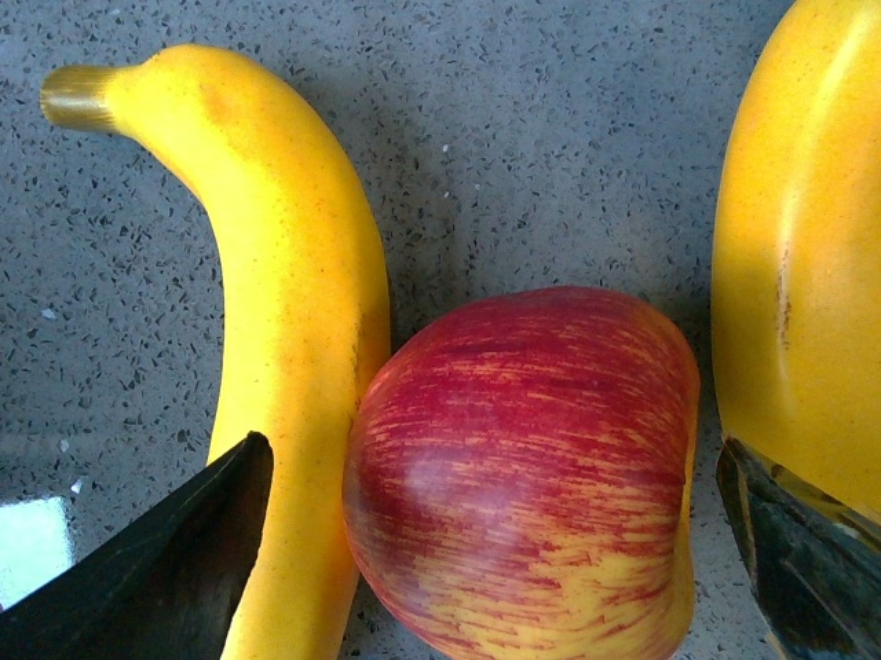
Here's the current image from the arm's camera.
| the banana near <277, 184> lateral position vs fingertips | left: 4.6 centimetres |
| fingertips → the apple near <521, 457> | 2.2 centimetres |
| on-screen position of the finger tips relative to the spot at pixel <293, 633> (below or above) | above |
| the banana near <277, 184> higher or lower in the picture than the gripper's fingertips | higher |
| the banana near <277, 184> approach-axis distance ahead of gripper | 5.0 centimetres |
